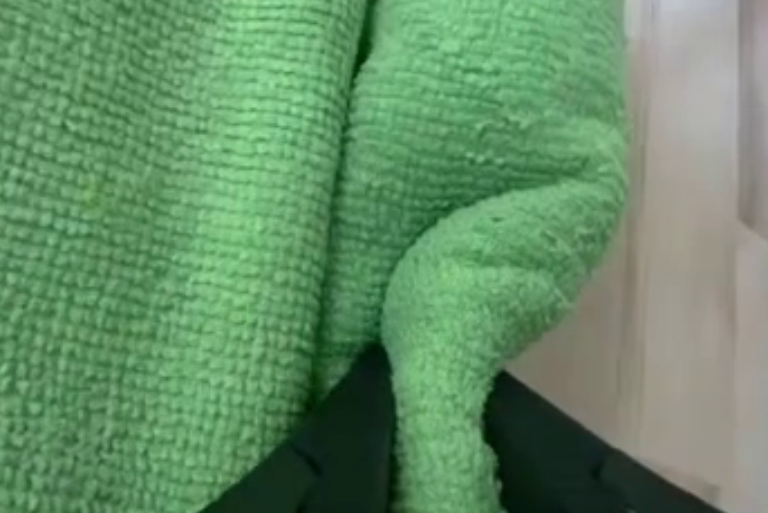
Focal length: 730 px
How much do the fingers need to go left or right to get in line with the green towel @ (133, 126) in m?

left: 0.040 metres

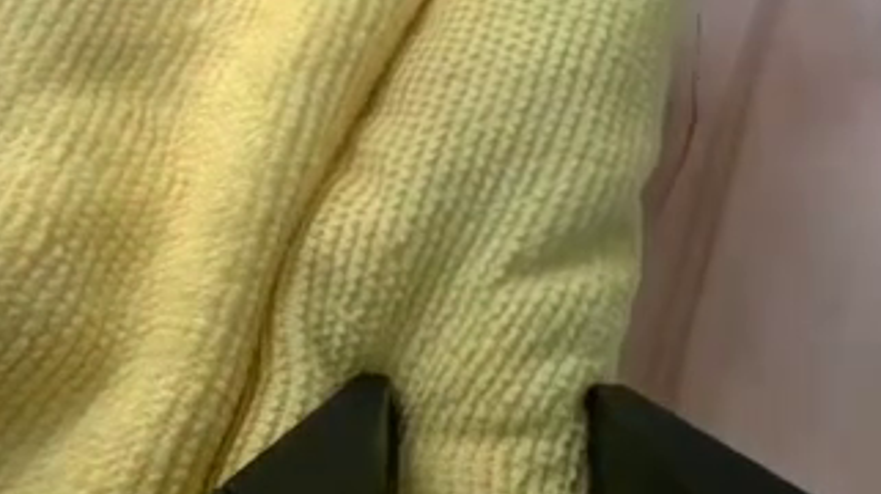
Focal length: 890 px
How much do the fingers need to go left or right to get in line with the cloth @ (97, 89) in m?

left: 0.052 metres

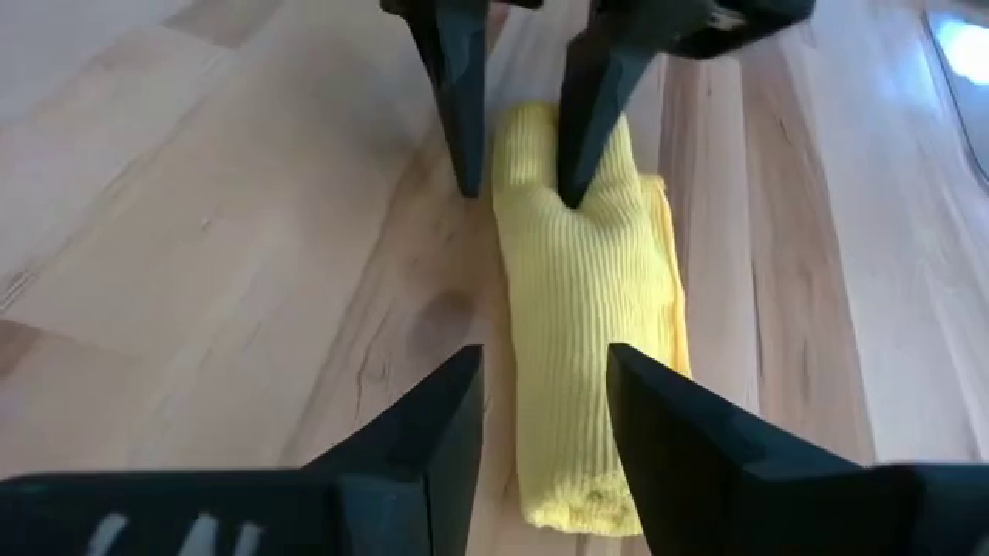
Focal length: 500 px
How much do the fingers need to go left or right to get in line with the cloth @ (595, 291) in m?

right: 0.018 metres

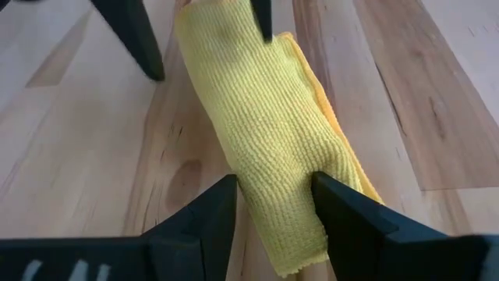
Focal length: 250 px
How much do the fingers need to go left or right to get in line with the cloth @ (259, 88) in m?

left: 0.008 metres

